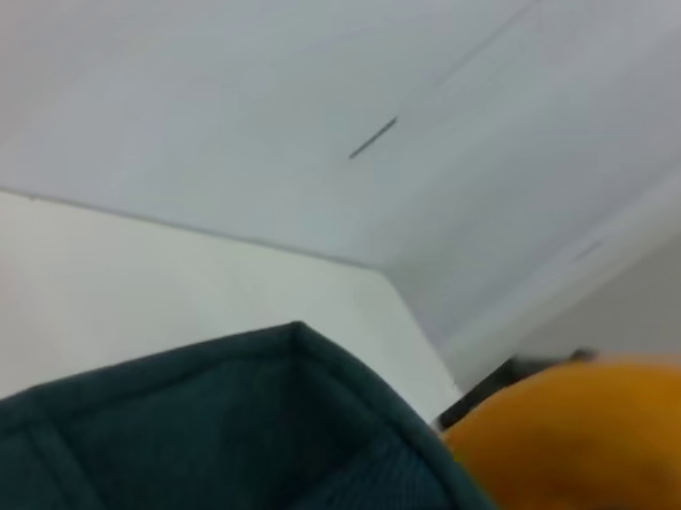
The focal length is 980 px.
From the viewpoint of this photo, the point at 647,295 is 1.421 meters away.
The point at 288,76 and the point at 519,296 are 0.792 meters apart.
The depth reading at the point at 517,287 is 1.235 meters.
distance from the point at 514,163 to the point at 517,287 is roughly 0.396 meters
